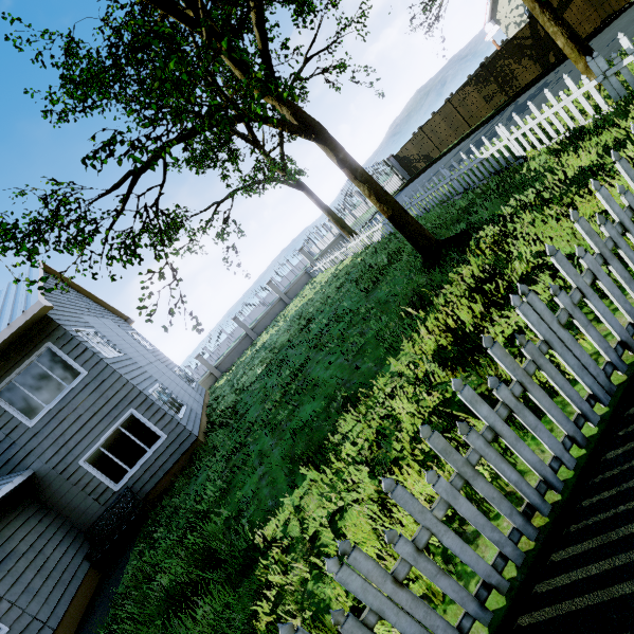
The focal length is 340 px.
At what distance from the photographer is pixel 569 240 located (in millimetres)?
4009

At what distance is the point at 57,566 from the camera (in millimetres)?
8303

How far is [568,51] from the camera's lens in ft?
24.2

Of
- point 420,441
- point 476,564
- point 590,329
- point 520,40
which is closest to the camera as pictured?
point 476,564

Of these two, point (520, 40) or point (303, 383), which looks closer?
point (303, 383)

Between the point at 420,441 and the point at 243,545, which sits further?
the point at 243,545

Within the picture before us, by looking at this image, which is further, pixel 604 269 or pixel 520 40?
pixel 520 40

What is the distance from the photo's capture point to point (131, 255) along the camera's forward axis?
6.06 meters

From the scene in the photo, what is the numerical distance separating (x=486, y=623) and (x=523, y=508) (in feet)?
2.33

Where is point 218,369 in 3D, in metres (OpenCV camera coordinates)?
(-6.42, 3.42, 22.15)

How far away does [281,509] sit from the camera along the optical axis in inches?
176

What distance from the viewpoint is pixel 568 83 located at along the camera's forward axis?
6160 millimetres

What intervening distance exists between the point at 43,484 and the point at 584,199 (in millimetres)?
13763

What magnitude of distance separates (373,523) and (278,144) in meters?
18.4

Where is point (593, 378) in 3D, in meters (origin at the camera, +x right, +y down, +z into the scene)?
(2.02, 0.44, 2.49)

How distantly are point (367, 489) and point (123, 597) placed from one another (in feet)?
19.9

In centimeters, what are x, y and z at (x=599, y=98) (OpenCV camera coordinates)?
(511, -395, 604)

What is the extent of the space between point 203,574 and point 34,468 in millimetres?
8305

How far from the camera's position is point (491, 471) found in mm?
2760

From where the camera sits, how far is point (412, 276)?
7.65 m

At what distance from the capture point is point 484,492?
7.09 ft

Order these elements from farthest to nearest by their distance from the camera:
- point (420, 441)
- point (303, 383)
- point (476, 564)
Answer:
point (303, 383), point (420, 441), point (476, 564)

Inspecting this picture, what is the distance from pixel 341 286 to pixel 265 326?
1088 cm
